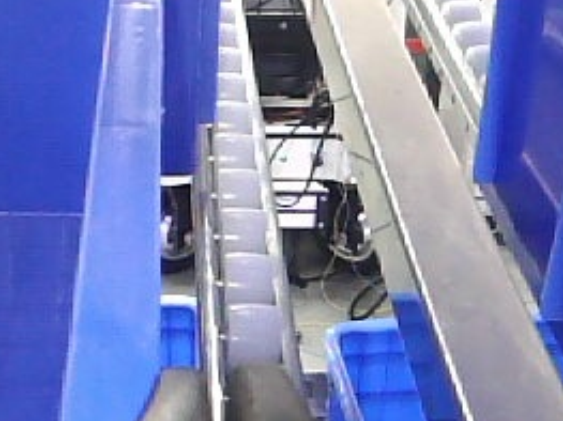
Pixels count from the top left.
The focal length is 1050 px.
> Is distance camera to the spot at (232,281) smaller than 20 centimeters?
no
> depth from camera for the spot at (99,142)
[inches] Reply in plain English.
From the lens, the spot at (99,142) is about 9 inches away.
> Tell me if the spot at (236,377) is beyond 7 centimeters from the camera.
yes
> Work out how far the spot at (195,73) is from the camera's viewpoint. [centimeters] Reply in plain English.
Along the camera's viewing axis, the spot at (195,73) is 50 centimeters out.
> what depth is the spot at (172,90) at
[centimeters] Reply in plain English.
In camera coordinates, the spot at (172,90) has a depth of 49 centimeters.
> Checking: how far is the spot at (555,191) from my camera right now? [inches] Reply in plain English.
The distance from the camera to the spot at (555,191) is 17 inches.
